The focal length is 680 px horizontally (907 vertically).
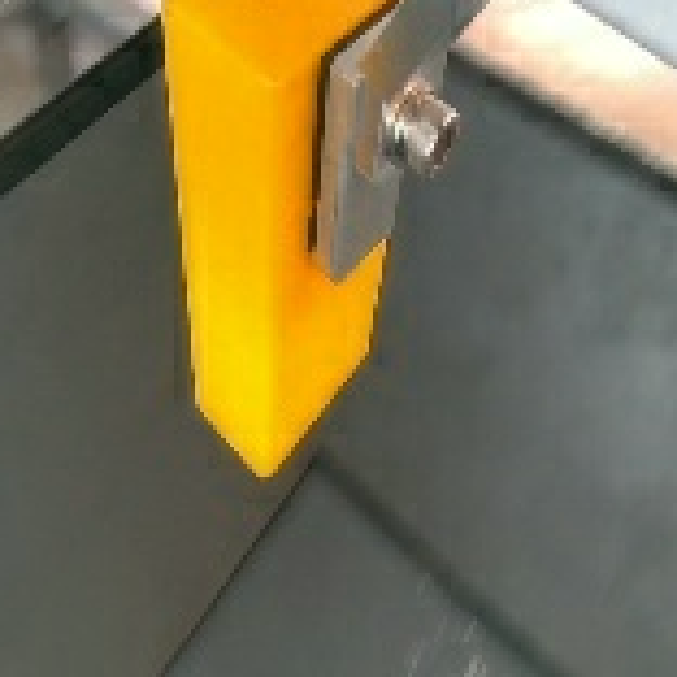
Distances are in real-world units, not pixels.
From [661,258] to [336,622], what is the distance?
0.238m

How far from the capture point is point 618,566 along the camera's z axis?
38.6 centimetres

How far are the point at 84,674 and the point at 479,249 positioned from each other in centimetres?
28.7

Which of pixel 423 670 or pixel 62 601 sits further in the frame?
pixel 423 670

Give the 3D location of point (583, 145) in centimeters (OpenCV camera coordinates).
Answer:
(13.9, -8.3, 40.3)

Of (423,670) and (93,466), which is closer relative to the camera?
(93,466)

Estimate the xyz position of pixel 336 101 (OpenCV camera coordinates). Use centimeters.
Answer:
(-0.1, -3.0, 11.5)

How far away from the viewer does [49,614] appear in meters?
0.333

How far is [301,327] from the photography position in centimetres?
15.8

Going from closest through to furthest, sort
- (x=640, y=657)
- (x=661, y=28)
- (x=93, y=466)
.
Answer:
(x=661, y=28), (x=93, y=466), (x=640, y=657)

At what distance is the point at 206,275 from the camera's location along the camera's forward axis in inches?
6.01

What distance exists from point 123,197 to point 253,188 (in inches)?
10.28

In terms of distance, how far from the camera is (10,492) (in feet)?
1.054

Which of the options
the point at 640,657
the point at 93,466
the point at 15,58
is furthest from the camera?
the point at 15,58

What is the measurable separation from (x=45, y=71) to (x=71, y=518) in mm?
621

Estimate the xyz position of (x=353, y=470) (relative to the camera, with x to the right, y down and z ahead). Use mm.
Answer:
(9, 63, 439)

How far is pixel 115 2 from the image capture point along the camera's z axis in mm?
734

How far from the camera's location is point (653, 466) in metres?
0.382

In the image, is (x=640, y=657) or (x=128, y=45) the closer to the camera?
(x=640, y=657)

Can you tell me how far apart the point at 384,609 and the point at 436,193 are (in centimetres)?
19.3

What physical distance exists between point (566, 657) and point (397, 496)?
0.375 feet

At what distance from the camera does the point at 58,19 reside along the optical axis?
0.789 metres

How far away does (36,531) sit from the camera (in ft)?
1.081
